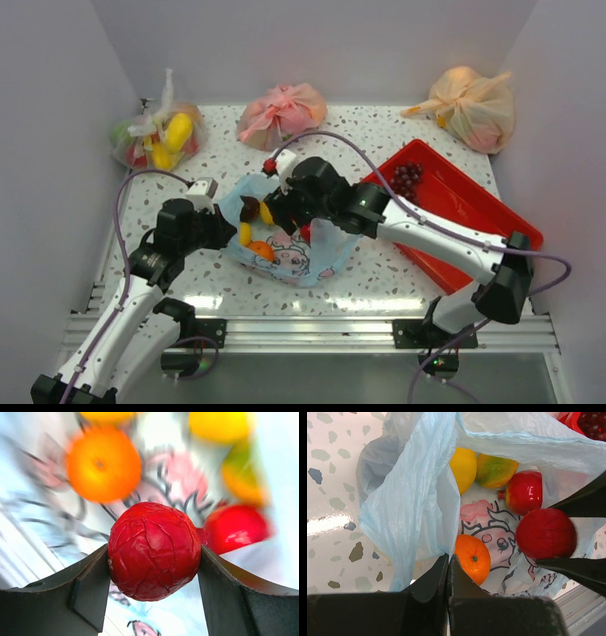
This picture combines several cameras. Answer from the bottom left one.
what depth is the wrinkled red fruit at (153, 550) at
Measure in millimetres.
109 mm
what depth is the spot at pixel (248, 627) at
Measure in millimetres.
65 mm
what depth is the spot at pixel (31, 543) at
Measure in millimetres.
276 mm
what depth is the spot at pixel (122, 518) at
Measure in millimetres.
129 mm
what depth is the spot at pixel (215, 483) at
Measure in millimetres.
230 mm
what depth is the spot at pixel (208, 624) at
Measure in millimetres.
111 mm
